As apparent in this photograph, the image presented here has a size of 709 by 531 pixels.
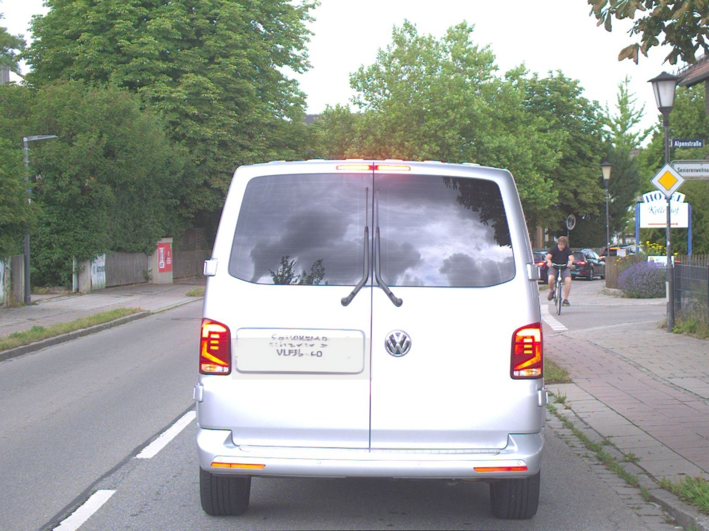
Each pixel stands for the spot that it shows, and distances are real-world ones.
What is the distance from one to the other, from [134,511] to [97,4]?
46.5 m

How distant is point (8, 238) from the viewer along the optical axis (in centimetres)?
2955

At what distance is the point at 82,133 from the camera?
137 feet

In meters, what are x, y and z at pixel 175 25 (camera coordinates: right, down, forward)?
(-6.21, -8.29, 52.79)

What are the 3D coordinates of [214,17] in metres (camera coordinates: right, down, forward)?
(-5.00, -8.85, 54.39)

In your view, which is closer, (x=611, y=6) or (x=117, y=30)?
(x=611, y=6)

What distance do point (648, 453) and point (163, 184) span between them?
39.3 meters

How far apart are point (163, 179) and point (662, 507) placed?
126 feet

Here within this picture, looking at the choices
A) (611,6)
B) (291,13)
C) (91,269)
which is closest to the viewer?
(611,6)

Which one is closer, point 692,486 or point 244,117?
point 692,486

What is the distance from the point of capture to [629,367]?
59.3ft

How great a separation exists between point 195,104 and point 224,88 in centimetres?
130

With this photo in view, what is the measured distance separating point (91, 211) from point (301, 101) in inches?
741

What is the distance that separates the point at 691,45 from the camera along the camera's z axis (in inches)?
434

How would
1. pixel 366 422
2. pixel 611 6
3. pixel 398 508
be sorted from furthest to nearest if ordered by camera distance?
1. pixel 611 6
2. pixel 398 508
3. pixel 366 422

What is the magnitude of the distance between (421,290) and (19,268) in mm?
25912

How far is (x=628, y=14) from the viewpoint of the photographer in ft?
34.9

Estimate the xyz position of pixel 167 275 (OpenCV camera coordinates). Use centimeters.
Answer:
(-636, 33, 5169)

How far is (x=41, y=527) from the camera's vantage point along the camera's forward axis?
26.8 ft

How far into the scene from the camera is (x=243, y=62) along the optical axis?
176 feet

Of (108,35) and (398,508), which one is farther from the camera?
(108,35)

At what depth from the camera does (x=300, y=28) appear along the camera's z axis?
189 ft

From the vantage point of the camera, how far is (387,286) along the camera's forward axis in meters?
7.55
